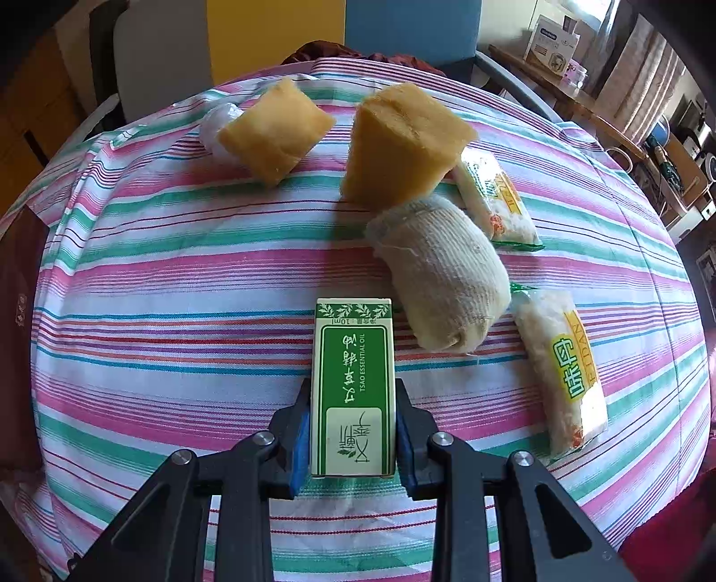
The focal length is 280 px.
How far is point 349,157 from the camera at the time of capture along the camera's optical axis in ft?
0.463

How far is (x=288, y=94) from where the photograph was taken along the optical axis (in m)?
0.143

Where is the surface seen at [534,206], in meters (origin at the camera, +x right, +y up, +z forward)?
(0.157, 0.091, 0.187)

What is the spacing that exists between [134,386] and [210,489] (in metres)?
0.096

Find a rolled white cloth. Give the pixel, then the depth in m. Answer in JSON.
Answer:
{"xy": [443, 278], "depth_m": 0.110}

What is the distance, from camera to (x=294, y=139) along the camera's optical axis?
0.502 ft

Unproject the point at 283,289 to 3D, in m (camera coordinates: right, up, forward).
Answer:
(-0.037, 0.012, 0.143)

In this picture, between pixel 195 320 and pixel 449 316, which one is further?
pixel 195 320

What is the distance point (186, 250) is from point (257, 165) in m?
0.072

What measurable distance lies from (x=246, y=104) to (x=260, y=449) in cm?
28.0

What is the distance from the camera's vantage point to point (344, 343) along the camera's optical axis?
104 mm

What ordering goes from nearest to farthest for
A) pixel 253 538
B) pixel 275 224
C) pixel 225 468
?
1. pixel 253 538
2. pixel 225 468
3. pixel 275 224

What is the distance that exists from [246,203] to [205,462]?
15.8cm

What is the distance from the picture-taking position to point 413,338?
0.137 meters

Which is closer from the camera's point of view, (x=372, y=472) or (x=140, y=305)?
(x=372, y=472)

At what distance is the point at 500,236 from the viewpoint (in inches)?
5.99

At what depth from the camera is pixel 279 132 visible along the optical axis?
144mm

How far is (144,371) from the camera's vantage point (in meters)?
0.118

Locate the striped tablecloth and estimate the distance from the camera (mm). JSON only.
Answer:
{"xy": [179, 287], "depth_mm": 139}
